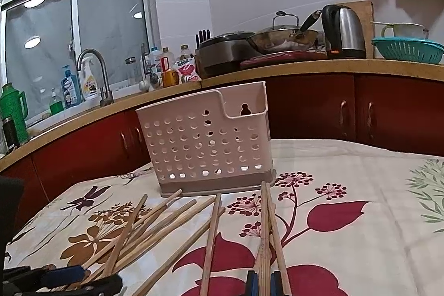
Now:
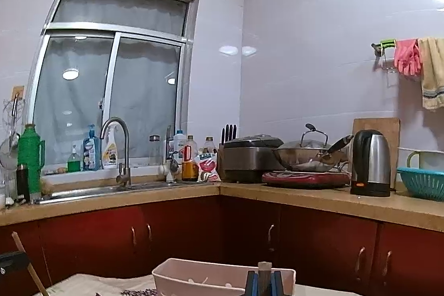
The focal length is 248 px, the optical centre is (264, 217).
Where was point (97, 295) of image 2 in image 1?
[93, 187]
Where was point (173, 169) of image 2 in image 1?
[154, 81]
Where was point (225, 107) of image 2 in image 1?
[196, 22]
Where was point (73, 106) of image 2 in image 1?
[44, 57]
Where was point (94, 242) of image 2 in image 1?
[87, 157]
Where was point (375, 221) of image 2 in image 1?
[350, 75]
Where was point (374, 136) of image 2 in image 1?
[343, 10]
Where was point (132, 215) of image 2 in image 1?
[119, 122]
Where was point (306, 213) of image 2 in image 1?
[285, 80]
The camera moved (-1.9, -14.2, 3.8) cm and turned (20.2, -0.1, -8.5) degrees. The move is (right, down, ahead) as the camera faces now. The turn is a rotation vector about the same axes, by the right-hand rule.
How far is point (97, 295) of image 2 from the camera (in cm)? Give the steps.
Same point in image 1: (93, 187)
Lens distortion: too large to triangulate
Depth by eye ≈ 46.1 cm
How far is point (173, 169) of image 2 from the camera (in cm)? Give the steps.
Same point in image 1: (154, 81)
Lens distortion: too large to triangulate
Depth by eye ≈ 135.2 cm
